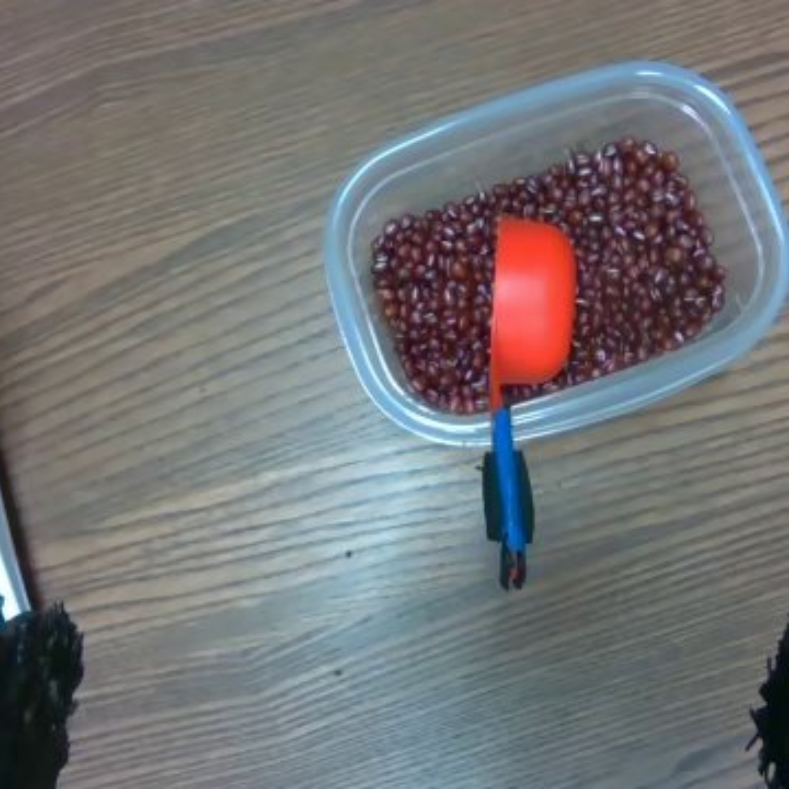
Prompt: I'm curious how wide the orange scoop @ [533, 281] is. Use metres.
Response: 0.029 metres

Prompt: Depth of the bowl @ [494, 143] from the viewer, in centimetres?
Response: 27.1 centimetres

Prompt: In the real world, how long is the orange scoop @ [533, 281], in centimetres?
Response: 5.8 centimetres

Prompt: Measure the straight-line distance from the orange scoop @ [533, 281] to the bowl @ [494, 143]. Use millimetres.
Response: 61 millimetres

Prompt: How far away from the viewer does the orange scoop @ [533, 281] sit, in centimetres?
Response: 25.0 centimetres

